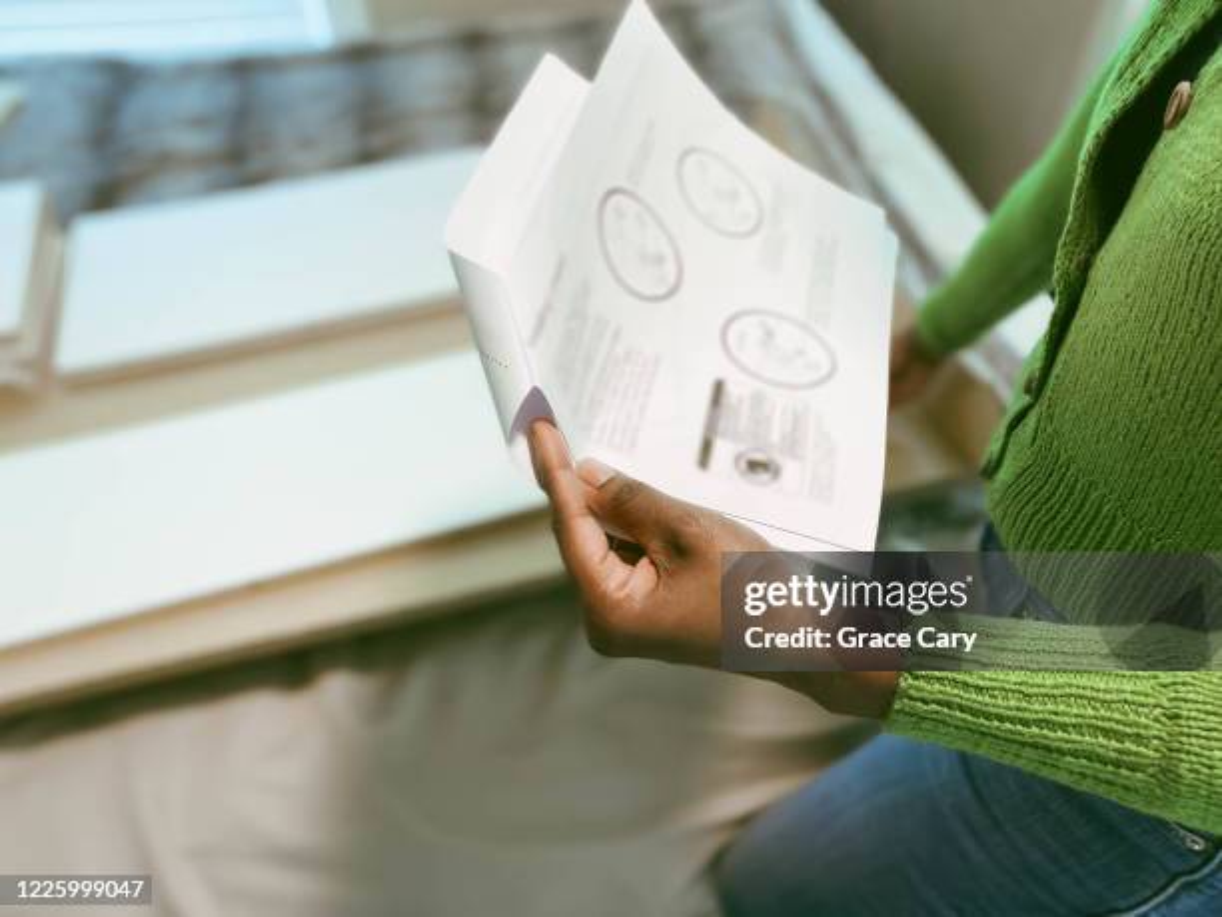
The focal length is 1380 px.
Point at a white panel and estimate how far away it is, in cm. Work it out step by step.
Position in the image: (256, 262)
Edge pixels: (64, 310), (472, 170)
Size in the image = sqrt((472 - 64)^2 + (310 - 170)^2) = 431 px
Actual size: about 45.0 cm
Depth = focal length * actual size / size in the image = 1380 * 45.0 / 431 = 144.1 cm
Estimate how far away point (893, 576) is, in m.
0.850
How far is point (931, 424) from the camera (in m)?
1.323
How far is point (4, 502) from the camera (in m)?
1.196
